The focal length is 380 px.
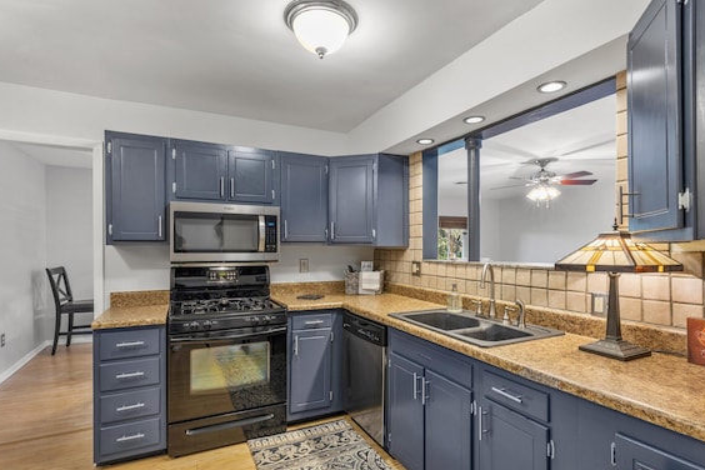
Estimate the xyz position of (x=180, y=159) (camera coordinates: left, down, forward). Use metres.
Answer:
(1.27, -0.56, 2.86)

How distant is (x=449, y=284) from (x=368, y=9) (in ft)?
6.05

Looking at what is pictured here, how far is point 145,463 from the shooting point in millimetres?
2330

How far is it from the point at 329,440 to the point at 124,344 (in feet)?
4.75

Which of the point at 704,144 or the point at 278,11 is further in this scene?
the point at 278,11

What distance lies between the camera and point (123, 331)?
2331mm

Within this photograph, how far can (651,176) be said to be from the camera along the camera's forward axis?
123 centimetres

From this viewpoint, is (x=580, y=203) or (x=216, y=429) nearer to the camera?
(x=216, y=429)

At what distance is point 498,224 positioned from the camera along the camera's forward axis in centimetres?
802

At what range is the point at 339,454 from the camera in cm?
235

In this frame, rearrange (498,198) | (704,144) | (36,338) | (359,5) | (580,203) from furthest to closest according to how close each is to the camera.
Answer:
(498,198)
(580,203)
(36,338)
(359,5)
(704,144)

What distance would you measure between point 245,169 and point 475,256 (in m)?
1.90

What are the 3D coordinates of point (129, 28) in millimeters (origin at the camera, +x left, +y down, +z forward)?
(1132, -1050, 1989)

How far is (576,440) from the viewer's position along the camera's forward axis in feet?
3.95

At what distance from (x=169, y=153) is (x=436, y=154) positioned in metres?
2.07

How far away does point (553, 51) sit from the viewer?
1681 mm

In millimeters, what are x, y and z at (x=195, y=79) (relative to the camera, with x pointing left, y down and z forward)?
(1041, -1034, 2581)

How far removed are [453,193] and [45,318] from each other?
6.36 m

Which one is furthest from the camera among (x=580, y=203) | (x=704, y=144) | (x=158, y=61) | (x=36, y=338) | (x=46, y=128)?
(x=580, y=203)

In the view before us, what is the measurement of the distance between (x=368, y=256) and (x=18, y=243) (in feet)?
12.8

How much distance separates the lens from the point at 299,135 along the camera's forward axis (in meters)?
3.59

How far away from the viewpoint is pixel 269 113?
3225mm

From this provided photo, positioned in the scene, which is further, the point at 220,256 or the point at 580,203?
the point at 580,203
